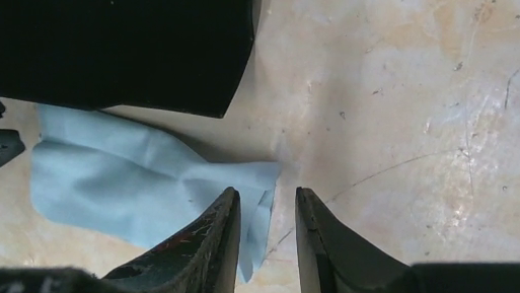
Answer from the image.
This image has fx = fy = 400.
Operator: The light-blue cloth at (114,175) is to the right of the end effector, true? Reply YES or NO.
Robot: NO
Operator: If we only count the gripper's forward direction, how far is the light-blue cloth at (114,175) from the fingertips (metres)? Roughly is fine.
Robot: 0.04m
